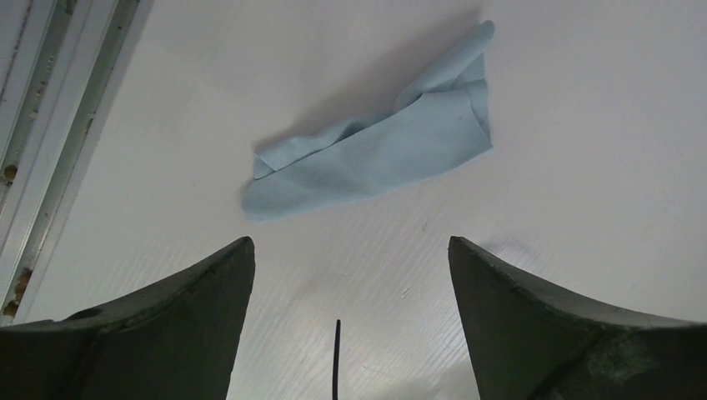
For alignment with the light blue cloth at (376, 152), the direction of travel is right.
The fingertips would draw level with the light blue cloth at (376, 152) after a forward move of 5cm.
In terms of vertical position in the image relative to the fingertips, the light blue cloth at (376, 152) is further up.
